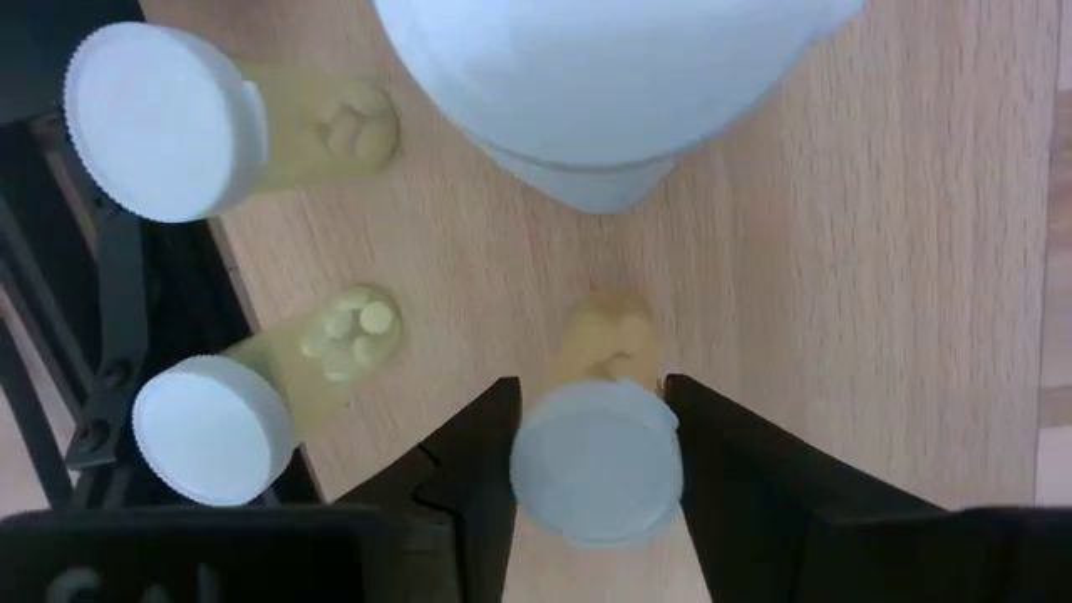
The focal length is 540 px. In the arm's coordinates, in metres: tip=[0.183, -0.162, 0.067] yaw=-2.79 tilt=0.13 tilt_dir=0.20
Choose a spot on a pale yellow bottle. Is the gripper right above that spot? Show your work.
Pale yellow bottle: at (597, 417)
Where the gripper would land: (591, 401)
Error right in the image ~ 0.002 m
Error up in the image ~ 0.013 m (measured parallel to the ground, though from here the point appears below the landing spot)
Image right, in the arm's axes = (cos(yaw), sin(yaw)) = (cos(-2.79), sin(-2.79)) = (-0.939, -0.344)
Image up, in the arm's axes = (-sin(yaw), cos(yaw)) = (0.344, -0.939)
Move = error right * image right + error up * image up = 0.002 * (-0.939, -0.344) + 0.013 * (0.344, -0.939) = (0.003, -0.013) m
Target = tip + move = (0.183, -0.162) + (0.003, -0.013) = (0.186, -0.175) m
Length of the move = sqrt(0.003**2 + (-0.013)**2) = 0.013 m
Lined up (within 0.02 m)? 0.013 < 0.02, so yes
